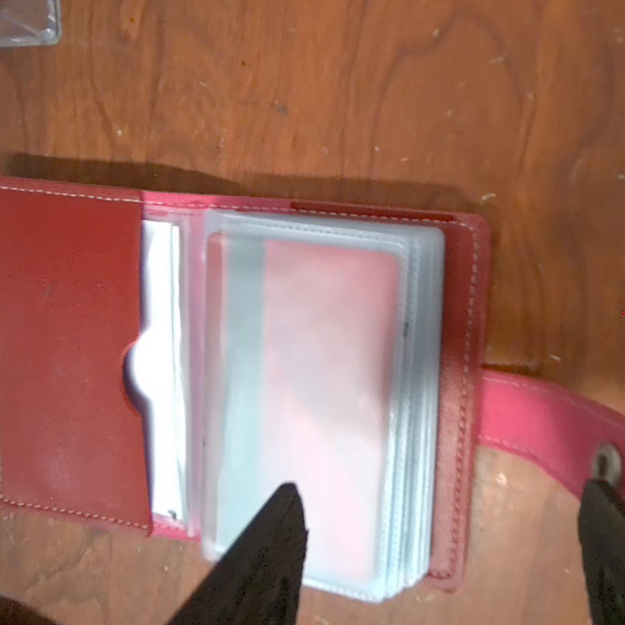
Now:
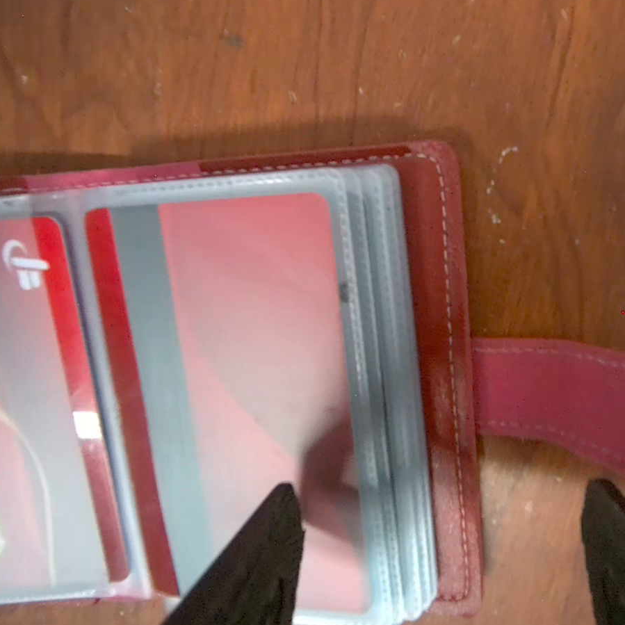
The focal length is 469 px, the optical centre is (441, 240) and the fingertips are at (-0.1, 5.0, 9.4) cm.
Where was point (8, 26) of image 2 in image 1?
[110, 93]
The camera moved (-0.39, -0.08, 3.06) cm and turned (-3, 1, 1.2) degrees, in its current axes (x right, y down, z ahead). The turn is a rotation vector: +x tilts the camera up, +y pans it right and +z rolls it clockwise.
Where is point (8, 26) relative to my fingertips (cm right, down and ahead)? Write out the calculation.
Match in image 1: (110, 93)
Lens distortion: small
Without the rotation = (110, 93) rotated by (3, -1, -1.2) degrees = (88, 71)
Shift in x = 88 − 8 = 80 px
Pixels from centre = 88 − 441 = -353 px
Depth = (focal length × move right − pixels from centre × move ahead) ÷ shift = (469 × (-0.39) − (-353) × 3.06) ÷ 80 = (-182.91 − (-1080.18)) ÷ 80 = 897.27 ÷ 80 = 11.2 cm
Right of the camera ≈ -10.4 cm
Down from the camera ≈ -4.8 cm
Offset = (right, down, depth) − fingertips = (-10.4, -4.8, 11.2) − (-0.1, 5.0, 9.4) = (-10.3, -9.8, 1.8) cm
Is that point where the fingertips would close? no
